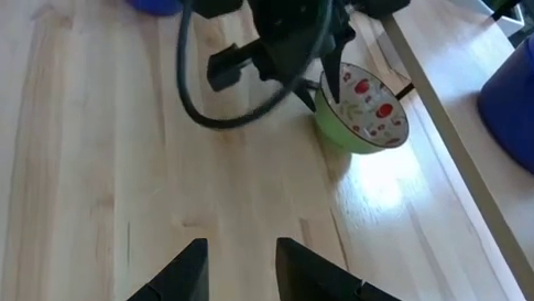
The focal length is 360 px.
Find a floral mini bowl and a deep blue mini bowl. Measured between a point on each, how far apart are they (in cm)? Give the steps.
Floral mini bowl: pixel (363, 122), depth ≈ 44.0 cm
Deep blue mini bowl: pixel (524, 95), depth ≈ 24.6 cm
Offset across the image ≈ 3.8 cm
Depth offset = 44.0 - 24.6 = 19.4 cm
Total distance = sqrt(offset across the image^2 + depth offset^2) = sqrt(3.8^2 + 19.4^2) = 19.8 cm
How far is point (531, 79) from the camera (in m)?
0.241
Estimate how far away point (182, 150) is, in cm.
33.6
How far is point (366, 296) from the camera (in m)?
0.069
